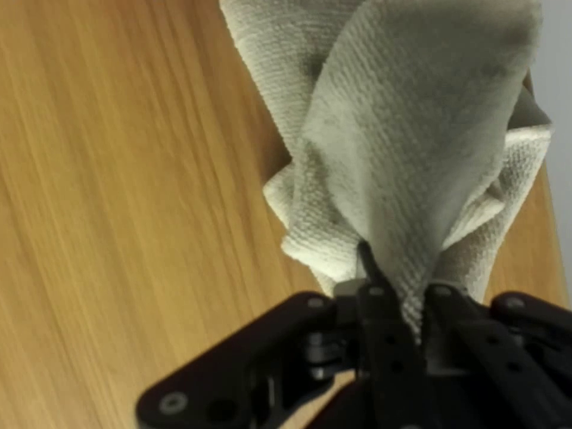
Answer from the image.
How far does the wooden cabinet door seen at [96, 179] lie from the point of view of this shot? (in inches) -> 8.4 in
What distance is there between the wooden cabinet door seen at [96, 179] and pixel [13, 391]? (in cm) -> 13.0 cm
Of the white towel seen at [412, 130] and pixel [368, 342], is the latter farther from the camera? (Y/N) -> N
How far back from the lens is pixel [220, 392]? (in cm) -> 8.9 cm
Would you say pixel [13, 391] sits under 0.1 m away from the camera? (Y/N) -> N
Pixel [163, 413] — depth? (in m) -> 0.084 m
